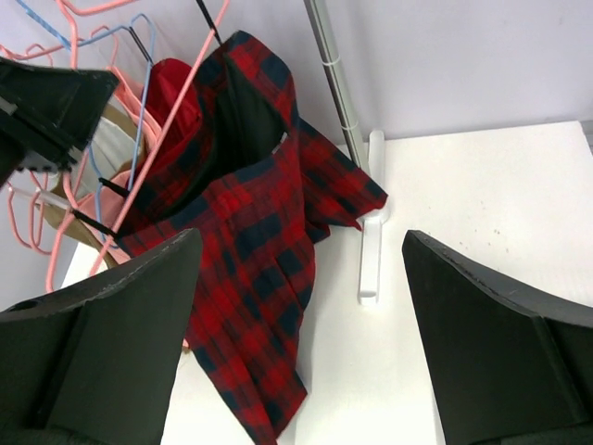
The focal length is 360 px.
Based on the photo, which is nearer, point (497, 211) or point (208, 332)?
point (208, 332)

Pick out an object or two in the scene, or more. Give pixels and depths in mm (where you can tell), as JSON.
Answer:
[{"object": "table", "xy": [482, 185], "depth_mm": 680}, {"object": "skirt", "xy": [250, 232]}]

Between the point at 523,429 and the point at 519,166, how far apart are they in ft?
2.370

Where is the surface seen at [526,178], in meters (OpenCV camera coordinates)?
(0.425, -0.061, 0.663)

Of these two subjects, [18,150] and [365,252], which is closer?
[18,150]

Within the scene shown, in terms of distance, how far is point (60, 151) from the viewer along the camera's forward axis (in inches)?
9.42

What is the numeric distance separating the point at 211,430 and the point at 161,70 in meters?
0.586

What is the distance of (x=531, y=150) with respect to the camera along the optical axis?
0.691 m

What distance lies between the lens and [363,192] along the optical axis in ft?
1.961

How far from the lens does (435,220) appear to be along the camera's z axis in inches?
26.37

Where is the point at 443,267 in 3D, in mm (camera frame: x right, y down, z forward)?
(47, 17, 114)

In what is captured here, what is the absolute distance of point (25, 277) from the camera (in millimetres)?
815

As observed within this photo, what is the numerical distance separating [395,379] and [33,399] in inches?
22.69

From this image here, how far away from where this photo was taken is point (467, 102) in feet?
2.141

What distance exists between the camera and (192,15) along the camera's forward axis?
558 mm

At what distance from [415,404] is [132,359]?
1.791ft

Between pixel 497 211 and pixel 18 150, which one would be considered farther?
pixel 497 211

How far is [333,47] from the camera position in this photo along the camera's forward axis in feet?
1.240
